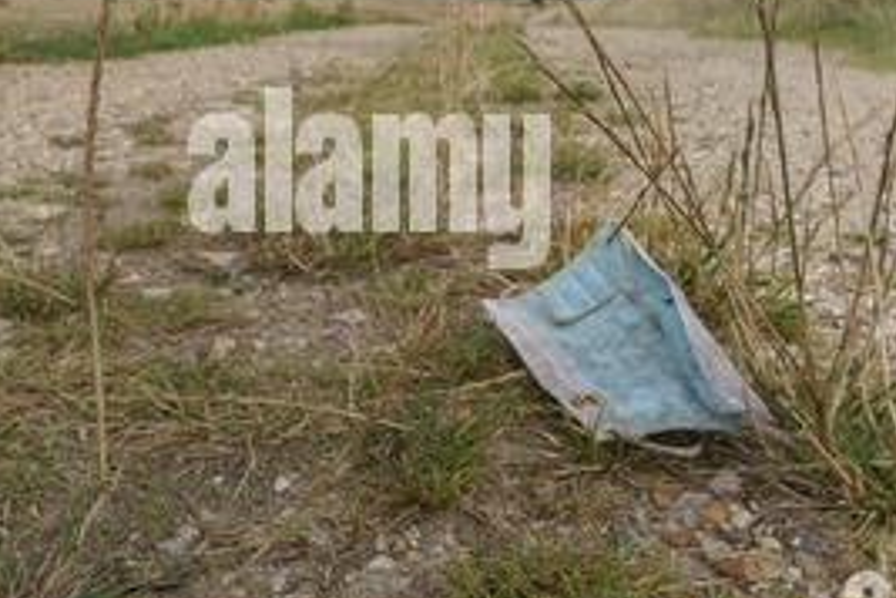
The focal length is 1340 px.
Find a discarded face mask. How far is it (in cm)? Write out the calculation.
Location: (625, 347)
Edge pixels: (488, 300), (766, 421)
Size in pixels = sqrt((766 - 488)^2 + (421 - 300)^2) = 303 px
Physical size: about 16.0 cm
Distance = focal length * physical size / size in pixels = 1340 * 16.0 / 303 = 70.8 cm
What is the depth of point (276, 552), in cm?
61.1
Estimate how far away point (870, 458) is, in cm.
61.9
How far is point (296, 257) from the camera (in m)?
0.946
